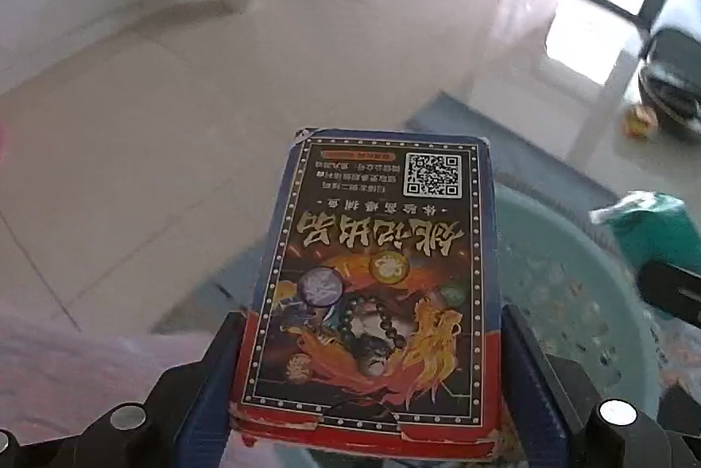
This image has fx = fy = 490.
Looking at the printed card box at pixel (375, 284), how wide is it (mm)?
55 mm

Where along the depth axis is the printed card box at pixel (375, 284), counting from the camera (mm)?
111 mm

